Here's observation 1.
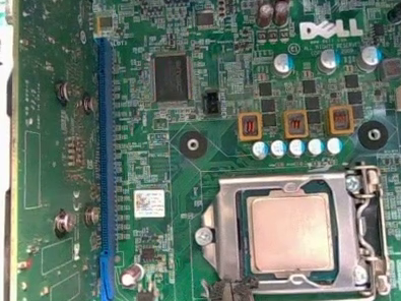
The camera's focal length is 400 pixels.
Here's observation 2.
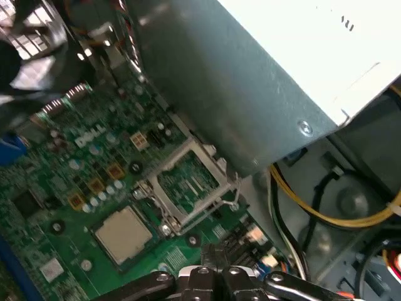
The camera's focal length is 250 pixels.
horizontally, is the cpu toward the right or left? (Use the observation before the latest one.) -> right
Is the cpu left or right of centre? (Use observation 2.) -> left
